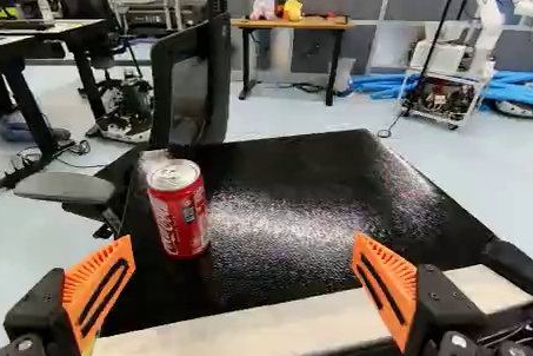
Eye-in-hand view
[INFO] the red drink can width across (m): 0.053
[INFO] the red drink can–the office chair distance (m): 0.463
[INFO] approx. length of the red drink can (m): 0.115
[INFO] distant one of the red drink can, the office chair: office chair
